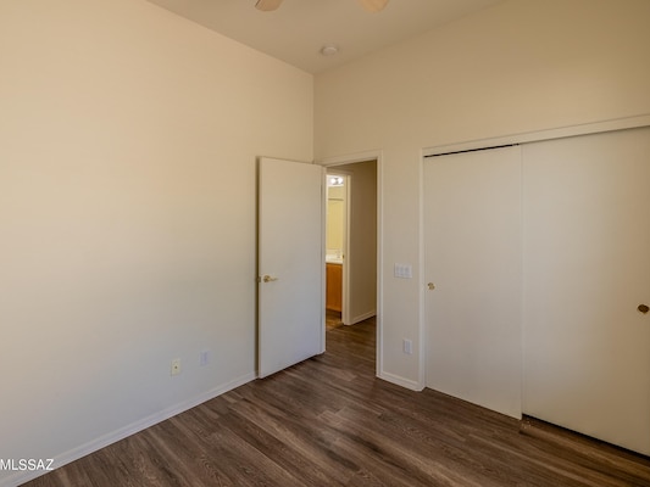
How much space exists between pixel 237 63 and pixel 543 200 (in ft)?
9.02

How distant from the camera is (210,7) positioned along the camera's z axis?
2.55 meters

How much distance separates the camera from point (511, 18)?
2.33 m

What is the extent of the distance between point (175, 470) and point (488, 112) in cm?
320

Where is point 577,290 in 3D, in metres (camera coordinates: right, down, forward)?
(1.71, 0.32, 2.17)

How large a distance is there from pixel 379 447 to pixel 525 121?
2.45 metres

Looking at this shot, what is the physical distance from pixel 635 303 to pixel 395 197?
1.82 meters

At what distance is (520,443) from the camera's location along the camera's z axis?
85.1 inches

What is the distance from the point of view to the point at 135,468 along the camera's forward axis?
212 cm

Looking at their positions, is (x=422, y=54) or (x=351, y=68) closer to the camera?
(x=422, y=54)

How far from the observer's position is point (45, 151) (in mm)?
2099

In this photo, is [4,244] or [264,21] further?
[264,21]

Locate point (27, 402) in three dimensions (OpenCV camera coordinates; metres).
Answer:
(-1.73, 0.93, 2.07)

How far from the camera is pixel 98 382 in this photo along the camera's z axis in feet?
7.62

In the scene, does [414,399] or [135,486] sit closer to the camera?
[135,486]

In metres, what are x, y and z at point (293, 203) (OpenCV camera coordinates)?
(-0.30, -0.39, 3.38)

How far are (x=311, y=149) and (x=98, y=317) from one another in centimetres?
249

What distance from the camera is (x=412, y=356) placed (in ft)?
9.70

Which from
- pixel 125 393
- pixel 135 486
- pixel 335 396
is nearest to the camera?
pixel 135 486

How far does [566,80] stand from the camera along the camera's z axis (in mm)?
2116

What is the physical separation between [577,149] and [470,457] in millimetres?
2110

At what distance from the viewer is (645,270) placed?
1.93 meters

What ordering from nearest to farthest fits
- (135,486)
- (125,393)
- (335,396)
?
1. (135,486)
2. (125,393)
3. (335,396)
